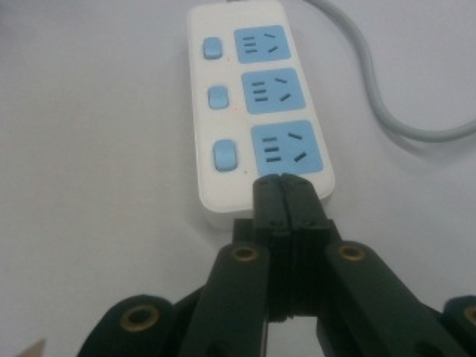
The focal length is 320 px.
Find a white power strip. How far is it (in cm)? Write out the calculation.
Pixel: (259, 139)
Opposite edges: (194, 122), (307, 90)
Size in the image = sqrt((307 - 194)**2 + (122 - 90)**2) = 117 px
Real size ~ 7.0 cm
Depth = focal length * real size / size in the image = 320 * 7.0 / 117 = 19.1 cm
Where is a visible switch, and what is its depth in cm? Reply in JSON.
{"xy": [226, 159], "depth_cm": 16.9}
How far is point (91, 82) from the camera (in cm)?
23.9
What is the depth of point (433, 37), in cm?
26.0
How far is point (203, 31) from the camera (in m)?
0.222
